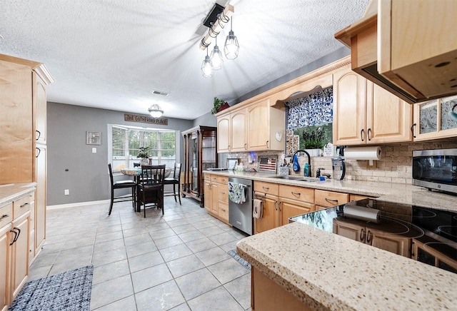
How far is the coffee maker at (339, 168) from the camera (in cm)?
232.8
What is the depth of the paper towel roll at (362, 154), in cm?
198.7
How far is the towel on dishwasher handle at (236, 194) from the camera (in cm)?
286.3
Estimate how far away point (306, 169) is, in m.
2.674
